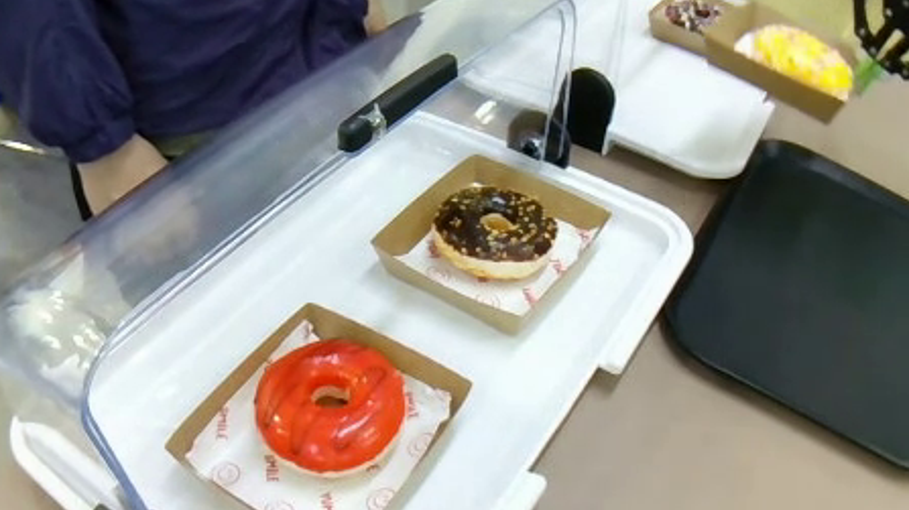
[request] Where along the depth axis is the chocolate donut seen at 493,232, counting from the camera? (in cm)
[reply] 54.4 cm
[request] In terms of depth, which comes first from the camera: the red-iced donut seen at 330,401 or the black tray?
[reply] the red-iced donut
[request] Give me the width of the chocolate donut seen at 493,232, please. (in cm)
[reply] 8.8 cm
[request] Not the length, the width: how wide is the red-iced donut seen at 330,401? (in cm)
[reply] 8.9 cm
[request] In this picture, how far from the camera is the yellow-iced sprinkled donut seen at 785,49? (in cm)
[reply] 51.8 cm
